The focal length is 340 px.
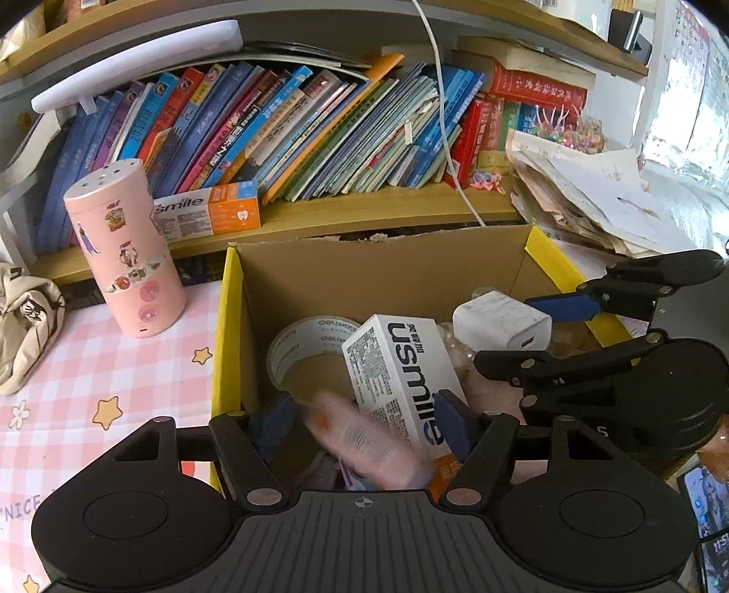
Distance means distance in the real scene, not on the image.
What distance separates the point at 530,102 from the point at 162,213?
0.53m

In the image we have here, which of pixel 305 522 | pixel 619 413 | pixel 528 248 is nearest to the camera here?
pixel 305 522

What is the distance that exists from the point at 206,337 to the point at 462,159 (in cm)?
40.2

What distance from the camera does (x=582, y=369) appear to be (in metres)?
0.12

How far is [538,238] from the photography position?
246mm

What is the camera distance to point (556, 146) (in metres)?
0.41

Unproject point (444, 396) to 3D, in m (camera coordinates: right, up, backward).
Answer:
(0.033, -0.033, -0.137)

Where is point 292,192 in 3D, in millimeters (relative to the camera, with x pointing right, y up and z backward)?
(-94, 156, -408)

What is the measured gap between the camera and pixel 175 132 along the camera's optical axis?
0.31 m

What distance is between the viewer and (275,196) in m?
0.39

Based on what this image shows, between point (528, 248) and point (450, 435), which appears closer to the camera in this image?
point (450, 435)

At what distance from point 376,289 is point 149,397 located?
218mm

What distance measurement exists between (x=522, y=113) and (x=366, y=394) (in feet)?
1.61

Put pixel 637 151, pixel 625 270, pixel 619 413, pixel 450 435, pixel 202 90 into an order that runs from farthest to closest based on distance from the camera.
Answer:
pixel 637 151, pixel 202 90, pixel 625 270, pixel 450 435, pixel 619 413

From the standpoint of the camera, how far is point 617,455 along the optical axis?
0.06 metres

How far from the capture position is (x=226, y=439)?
0.270ft

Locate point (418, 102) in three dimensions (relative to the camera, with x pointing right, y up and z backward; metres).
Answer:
(0.065, 0.267, -0.365)

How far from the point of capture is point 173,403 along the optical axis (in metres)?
0.25

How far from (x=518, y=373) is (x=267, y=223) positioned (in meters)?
0.32

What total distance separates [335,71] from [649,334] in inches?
15.51

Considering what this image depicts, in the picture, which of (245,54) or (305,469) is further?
(245,54)

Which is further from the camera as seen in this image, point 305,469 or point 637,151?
point 637,151

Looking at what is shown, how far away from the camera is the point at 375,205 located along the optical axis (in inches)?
16.34
